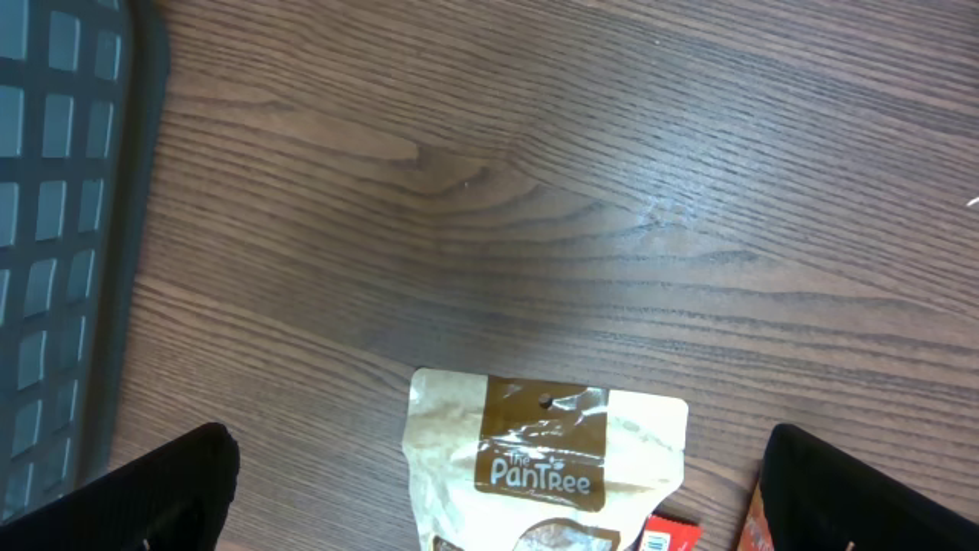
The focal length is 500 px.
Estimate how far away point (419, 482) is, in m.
0.285
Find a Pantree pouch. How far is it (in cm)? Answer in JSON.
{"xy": [545, 459], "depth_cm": 27.1}
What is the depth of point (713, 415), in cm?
27.8
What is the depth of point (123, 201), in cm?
27.1
